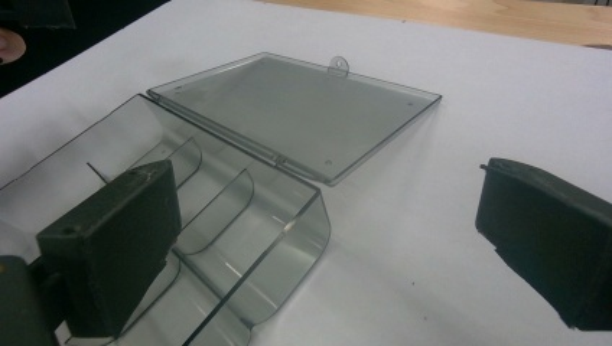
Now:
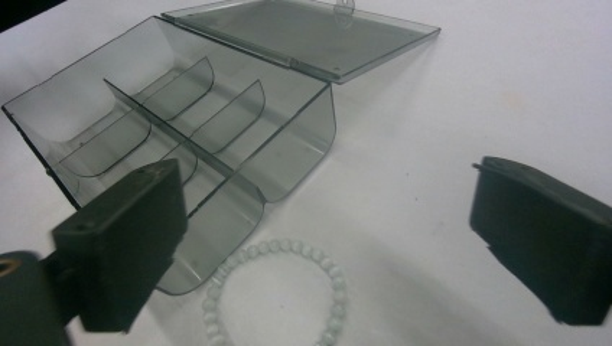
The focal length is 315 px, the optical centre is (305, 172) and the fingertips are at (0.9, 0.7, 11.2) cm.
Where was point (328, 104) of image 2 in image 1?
[319, 210]
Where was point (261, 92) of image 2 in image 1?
[250, 180]
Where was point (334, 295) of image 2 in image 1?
out of view
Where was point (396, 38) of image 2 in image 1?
[395, 106]
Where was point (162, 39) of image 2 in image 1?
[149, 114]
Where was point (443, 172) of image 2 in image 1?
[454, 281]
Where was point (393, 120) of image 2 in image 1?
[395, 210]
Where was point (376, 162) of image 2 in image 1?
[376, 266]
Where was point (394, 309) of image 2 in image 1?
out of view
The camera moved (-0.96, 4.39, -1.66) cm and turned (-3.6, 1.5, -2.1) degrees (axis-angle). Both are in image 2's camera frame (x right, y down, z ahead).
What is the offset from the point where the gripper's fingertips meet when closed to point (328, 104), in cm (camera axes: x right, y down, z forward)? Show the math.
Same point in image 1: (319, 210)
Lens distortion: small
With the camera's turn undone = (319, 210) rotated by (3.6, -1.5, 2.1) degrees = (310, 190)
Parallax in y = 190 - 104 = 86 px
Pixels from centre = 190 - 172 = 18 px
Depth = (focal length × move down - pixels from centre × move ahead) / parallax = (315 × 4.39 - 18 × (-1.66)) / 86 = (1382.85 - (-29.88)) / 86 = 1412.73 / 86 = 16.4 cm
Right of the camera = (x - centre x) × depth / focal length = (328 - 305) × 16.4 / 315 = 1.2 cm
Down from the camera = (y - centre y) × depth / focal length = (104 - 172) × 16.4 / 315 = -3.5 cm
Offset = (right, down, depth) - fingertips = (1.2, -3.5, 16.4) - (0.9, 0.7, 11.2) = (0.3, -4.2, 5.2) cm
Would closing now pinch that exact spot? no
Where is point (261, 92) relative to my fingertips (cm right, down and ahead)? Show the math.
Same point in image 1: (250, 180)
Lens distortion: small
With the camera's turn undone = (250, 180) rotated by (3.6, -1.5, 2.1) degrees = (242, 158)
Parallax in y = 158 - 92 = 66 px
Pixels from centre = 158 - 172 = -14 px
Depth = (focal length × move down - pixels from centre × move ahead) / parallax = (315 × 4.39 - (-14) × (-1.66)) / 66 = (1382.85 - 23.24) / 66 = 1359.61 / 66 = 20.6 cm
Right of the camera = (x - centre x) × depth / focal length = (261 - 305) × 20.6 / 315 = -2.9 cm
Down from the camera = (y - centre y) × depth / focal length = (92 - 172) × 20.6 / 315 = -5.2 cm
Offset = (right, down, depth) - fingertips = (-2.9, -5.2, 20.6) - (0.9, 0.7, 11.2) = (-3.8, -5.9, 9.4) cm
Would closing now pinch that exact spot? no
